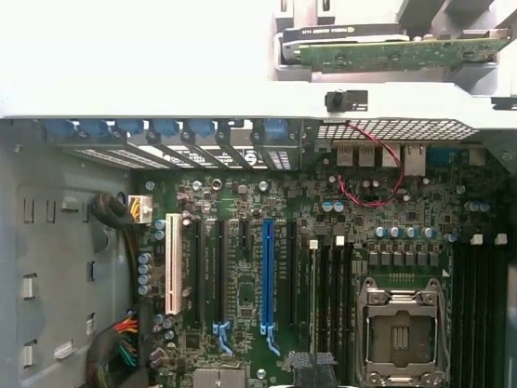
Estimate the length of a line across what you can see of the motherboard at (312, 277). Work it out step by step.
Real size ≈ 30.8 cm
Edge pixels: (141, 286), (493, 269)
Size in pixels = √((493 − 141)² + (286 − 269)²) = 352 px
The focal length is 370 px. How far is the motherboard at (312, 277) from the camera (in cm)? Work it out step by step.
Distance = focal length × real size ÷ size in pixels = 370 × 30.8 ÷ 352 = 32.4 cm
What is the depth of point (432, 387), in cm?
31.9
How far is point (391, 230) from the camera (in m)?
0.314
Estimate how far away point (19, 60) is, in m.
0.335
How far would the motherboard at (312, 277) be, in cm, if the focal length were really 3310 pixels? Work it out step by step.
Distance = focal length × real size ÷ size in pixels = 3310 × 30.8 ÷ 352 = 289.6 cm
